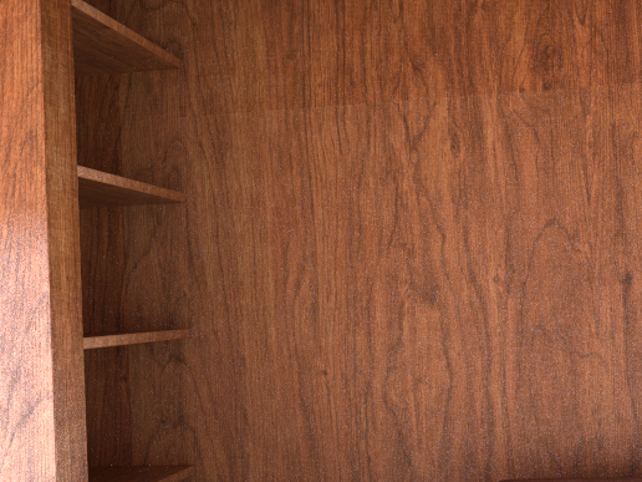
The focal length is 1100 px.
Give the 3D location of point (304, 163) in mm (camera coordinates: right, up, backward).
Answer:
(-45, 212, -3053)

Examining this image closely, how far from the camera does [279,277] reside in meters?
3.05

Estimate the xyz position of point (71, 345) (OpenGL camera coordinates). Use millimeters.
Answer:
(-530, -223, -2369)

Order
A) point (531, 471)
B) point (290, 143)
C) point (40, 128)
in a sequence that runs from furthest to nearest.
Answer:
point (290, 143)
point (531, 471)
point (40, 128)

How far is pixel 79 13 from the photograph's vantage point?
254cm

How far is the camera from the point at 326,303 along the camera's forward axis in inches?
119

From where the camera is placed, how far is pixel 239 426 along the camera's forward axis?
120 inches

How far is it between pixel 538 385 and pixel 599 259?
0.37 meters

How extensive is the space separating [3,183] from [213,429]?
1.05 m

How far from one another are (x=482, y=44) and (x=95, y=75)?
110 centimetres

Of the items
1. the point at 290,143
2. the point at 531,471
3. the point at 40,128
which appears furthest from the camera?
the point at 290,143

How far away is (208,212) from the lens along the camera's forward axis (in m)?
3.11

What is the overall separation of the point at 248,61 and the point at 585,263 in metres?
1.08

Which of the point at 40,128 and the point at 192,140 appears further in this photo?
the point at 192,140

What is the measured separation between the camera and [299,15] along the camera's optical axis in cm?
308

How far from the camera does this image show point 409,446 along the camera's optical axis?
116 inches

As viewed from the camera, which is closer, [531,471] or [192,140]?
[531,471]

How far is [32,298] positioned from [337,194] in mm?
1001

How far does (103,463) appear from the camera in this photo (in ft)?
10.3

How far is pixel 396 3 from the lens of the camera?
9.90ft

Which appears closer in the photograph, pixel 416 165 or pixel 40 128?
pixel 40 128

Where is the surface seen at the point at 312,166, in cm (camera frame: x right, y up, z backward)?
(-2, 21, -305)

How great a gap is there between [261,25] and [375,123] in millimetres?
428
